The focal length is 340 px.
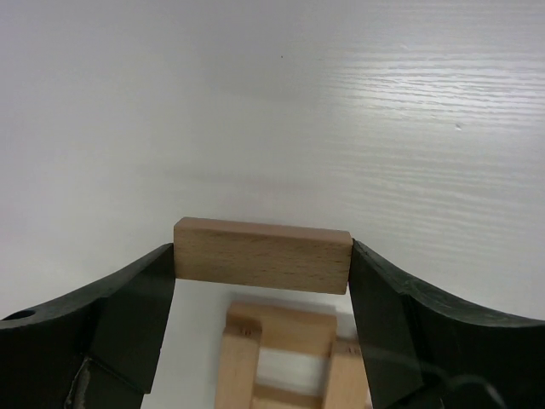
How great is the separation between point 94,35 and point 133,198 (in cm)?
11.3

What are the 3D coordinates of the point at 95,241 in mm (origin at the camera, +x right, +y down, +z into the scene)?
(-135, 26, 252)

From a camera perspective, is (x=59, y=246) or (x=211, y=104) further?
(x=59, y=246)

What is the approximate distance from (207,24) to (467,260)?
0.22 meters

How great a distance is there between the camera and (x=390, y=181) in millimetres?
210

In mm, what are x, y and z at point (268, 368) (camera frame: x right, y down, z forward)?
(-4, 119, 246)

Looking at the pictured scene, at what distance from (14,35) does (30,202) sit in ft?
0.39

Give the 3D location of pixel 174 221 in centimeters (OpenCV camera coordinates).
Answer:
(-7.0, 1.1, 23.9)

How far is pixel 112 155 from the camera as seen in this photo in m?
0.24

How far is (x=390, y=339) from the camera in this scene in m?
0.09

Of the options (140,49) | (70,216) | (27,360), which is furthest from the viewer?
(70,216)

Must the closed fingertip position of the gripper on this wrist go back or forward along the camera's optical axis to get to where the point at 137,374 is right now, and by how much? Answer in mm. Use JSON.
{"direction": "back", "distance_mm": 47}

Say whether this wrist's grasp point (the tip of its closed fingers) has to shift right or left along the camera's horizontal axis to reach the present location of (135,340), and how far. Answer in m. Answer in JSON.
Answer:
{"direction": "left", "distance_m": 0.037}

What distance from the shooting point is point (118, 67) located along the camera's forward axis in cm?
22.7

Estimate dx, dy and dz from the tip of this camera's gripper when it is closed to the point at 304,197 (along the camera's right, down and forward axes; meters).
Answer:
(0.025, -0.026, 0.072)

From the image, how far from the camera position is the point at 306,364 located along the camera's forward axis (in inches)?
9.48

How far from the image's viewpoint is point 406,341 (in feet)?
0.27

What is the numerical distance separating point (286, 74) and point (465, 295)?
181 millimetres

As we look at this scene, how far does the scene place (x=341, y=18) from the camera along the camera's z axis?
0.20 meters

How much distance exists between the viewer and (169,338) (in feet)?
0.84

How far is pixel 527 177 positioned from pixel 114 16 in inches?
11.01

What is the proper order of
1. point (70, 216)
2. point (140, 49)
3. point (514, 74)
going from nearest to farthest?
point (514, 74) < point (140, 49) < point (70, 216)

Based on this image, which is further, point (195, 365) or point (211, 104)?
point (195, 365)

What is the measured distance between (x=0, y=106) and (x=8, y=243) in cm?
10.6

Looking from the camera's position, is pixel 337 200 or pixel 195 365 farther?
pixel 195 365

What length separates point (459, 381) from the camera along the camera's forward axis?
0.06m

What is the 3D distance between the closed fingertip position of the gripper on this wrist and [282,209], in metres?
0.08
